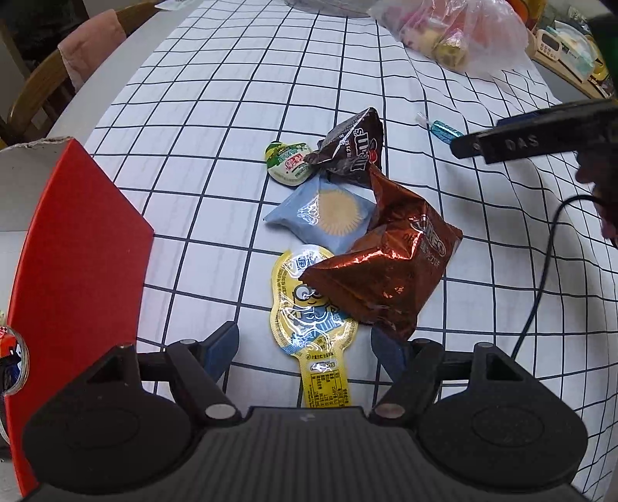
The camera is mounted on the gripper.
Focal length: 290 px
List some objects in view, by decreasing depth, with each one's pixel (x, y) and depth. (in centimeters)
- green jelly candy packet: [285, 163], 20.7 cm
- blue cookie packet: [320, 212], 18.9 cm
- dark brown candy bag: [347, 151], 18.5 cm
- brown snack bag: [386, 278], 14.3 cm

